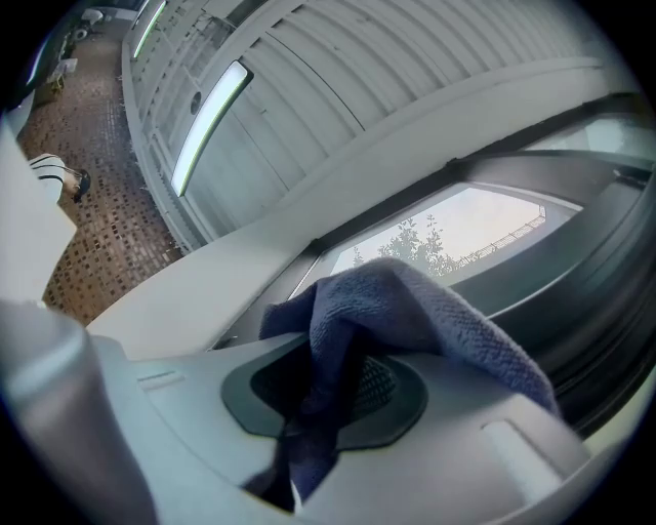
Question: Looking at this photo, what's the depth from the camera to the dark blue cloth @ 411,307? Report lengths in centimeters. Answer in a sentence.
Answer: That's 6.6 centimetres.

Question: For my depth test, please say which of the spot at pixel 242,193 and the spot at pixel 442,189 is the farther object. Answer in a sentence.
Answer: The spot at pixel 242,193, it's more distant.

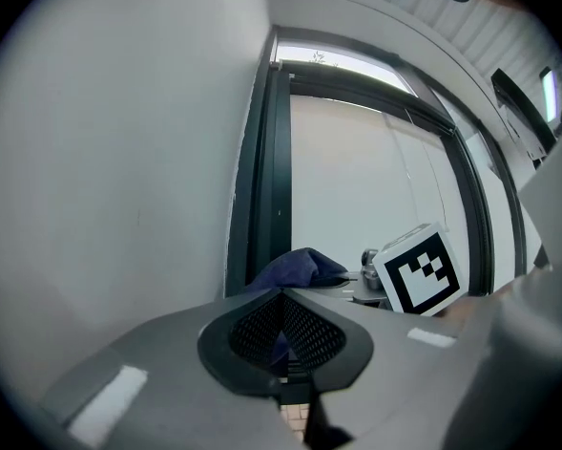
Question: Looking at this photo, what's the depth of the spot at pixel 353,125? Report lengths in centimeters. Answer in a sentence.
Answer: That's 37.1 centimetres.

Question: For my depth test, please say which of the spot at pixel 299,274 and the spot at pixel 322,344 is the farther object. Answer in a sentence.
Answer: The spot at pixel 299,274, it's more distant.

